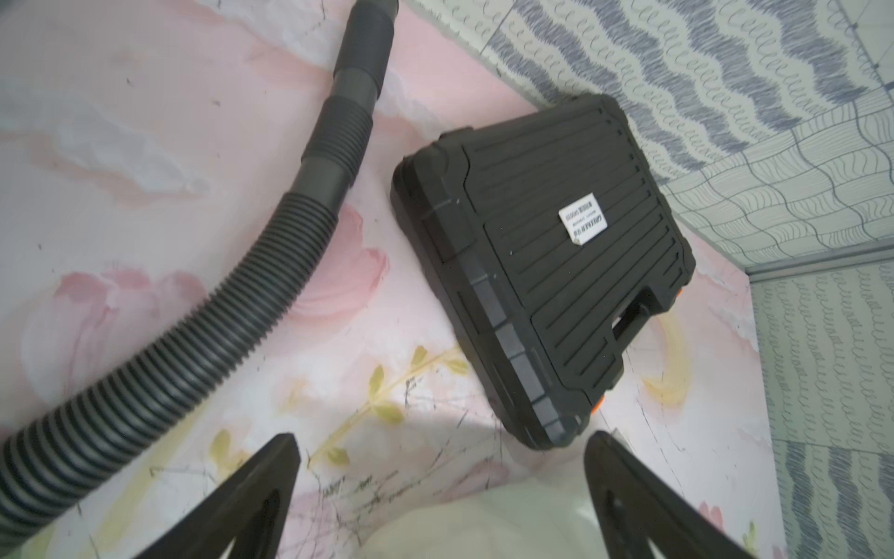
Give a pixel on a ribbed hose, and its distance along the optical axis in centimeters.

(294, 242), 22.7 cm

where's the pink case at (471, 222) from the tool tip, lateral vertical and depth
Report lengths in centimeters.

I can't tell, because I don't see any pink case.

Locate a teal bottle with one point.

I don't see the teal bottle anywhere in the frame.

